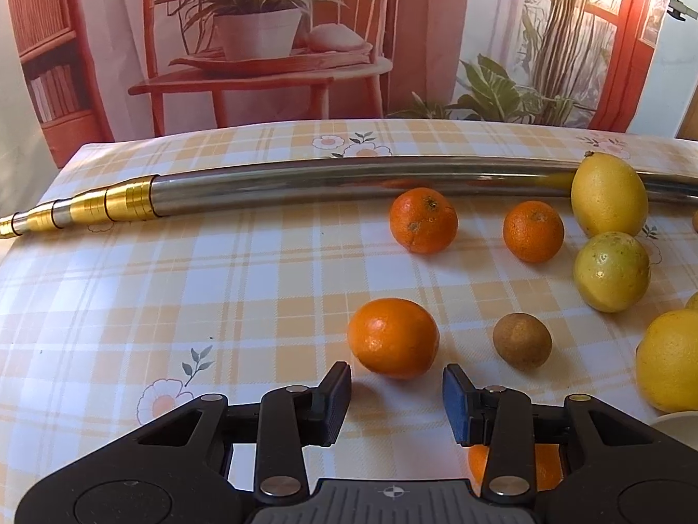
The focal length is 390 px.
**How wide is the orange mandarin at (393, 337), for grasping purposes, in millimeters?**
I'd estimate 38 mm.

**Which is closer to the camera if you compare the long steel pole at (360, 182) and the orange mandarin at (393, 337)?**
The orange mandarin sits closer.

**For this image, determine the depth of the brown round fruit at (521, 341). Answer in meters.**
About 0.165 m from the camera.

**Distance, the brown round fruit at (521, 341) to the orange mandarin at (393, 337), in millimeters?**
Around 61 mm.

